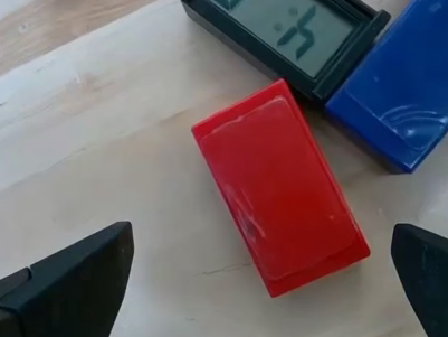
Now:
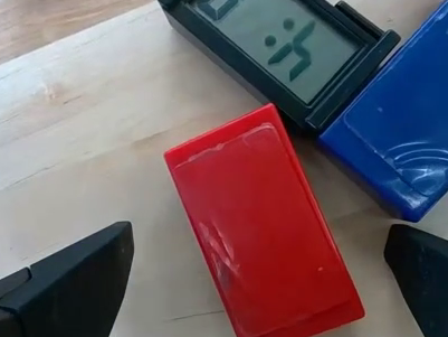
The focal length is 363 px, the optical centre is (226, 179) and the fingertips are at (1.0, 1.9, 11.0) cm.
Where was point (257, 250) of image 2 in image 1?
[276, 205]
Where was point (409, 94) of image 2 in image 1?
[400, 65]
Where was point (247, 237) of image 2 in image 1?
[267, 195]
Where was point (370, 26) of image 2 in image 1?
[365, 7]
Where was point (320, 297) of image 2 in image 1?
[331, 240]
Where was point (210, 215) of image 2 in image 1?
[234, 177]
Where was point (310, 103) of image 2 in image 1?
[315, 77]
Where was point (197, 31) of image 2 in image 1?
[213, 19]
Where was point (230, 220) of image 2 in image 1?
[251, 180]
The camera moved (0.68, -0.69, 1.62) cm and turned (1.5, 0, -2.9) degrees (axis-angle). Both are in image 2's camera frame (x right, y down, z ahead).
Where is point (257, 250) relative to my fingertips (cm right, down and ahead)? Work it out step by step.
Match in image 1: (276, 205)
Lens distortion: small
Corrected for the turn = (276, 205) rotated by (-1.5, 0, 2.9) degrees = (274, 217)
Parallax in y = 217 - 250 = -33 px
Pixels from centre = 217 - 179 = 38 px
Depth = (focal length * move down - pixels from centre * move ahead) / parallax = (363 * (-0.69) - 38 * 1.62) / (-33) = (-250.47 - 61.56) / (-33) = -312.03 / (-33) = 9.5 cm
Right of the camera = (x - centre x) * depth / focal length = (257 - 226) * 9.5 / 363 = 0.8 cm
Down from the camera = (y - centre y) * depth / focal length = (250 - 179) * 9.5 / 363 = 1.9 cm
Offset = (right, down, depth) - fingertips = (0.8, 1.9, 9.5) - (1.0, 1.9, 11.0) = (-0.2, 0.0, -1.5) cm
Would closing now pinch that exact spot? yes
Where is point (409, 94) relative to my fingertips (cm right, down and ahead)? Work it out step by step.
Match in image 1: (400, 65)
Lens distortion: small
Corrected for the turn = (400, 65) rotated by (-1.5, 0, 2.9) degrees = (404, 84)
Parallax in y = 84 - 94 = -10 px
Pixels from centre = 84 - 179 = -95 px
Depth = (focal length * move down - pixels from centre * move ahead) / parallax = (363 * (-0.69) - (-95) * 1.62) / (-10) = (-250.47 - (-153.9)) / (-10) = -96.57 / (-10) = 9.7 cm
Right of the camera = (x - centre x) * depth / focal length = (409 - 226) * 9.7 / 363 = 4.9 cm
Down from the camera = (y - centre y) * depth / focal length = (94 - 179) * 9.7 / 363 = -2.3 cm
Offset = (right, down, depth) - fingertips = (4.9, -2.3, 9.7) - (1.0, 1.9, 11.0) = (3.9, -4.2, -1.3) cm
Would closing now pinch that exact spot? no
